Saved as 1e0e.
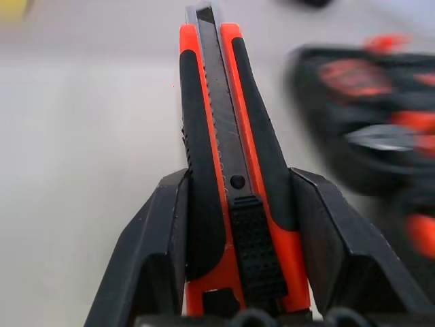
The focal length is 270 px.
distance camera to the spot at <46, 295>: 9.7 centimeters
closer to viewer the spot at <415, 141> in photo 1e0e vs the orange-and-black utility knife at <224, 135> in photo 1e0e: the orange-and-black utility knife at <224, 135> in photo 1e0e
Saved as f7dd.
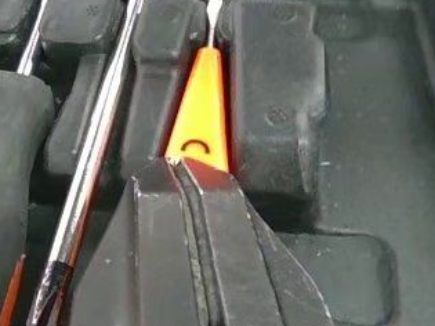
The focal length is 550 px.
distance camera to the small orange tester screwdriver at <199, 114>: 11.2 centimeters
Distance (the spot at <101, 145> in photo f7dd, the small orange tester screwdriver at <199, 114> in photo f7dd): 2.1 centimeters
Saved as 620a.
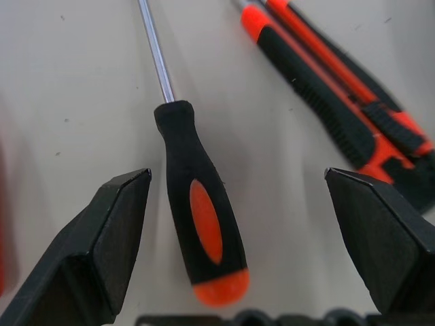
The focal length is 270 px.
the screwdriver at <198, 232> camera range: 9.9 centimeters
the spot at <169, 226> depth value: 10.5 centimeters
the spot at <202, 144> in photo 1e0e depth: 10.0 centimeters
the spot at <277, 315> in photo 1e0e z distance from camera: 7.1 centimeters
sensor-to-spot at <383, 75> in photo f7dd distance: 14.0 centimeters
